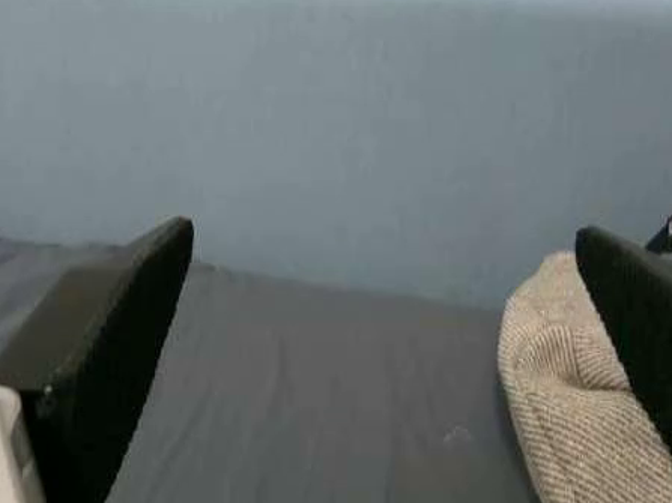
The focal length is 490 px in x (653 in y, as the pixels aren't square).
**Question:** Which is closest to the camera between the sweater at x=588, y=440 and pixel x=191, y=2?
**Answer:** sweater at x=588, y=440

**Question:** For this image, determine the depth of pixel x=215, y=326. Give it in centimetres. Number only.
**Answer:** 64

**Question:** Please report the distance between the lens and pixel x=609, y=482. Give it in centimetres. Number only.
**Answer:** 39

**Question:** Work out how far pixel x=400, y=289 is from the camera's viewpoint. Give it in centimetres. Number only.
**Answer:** 76

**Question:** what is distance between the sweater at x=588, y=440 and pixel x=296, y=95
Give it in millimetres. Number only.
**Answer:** 505

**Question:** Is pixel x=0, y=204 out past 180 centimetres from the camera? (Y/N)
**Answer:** N

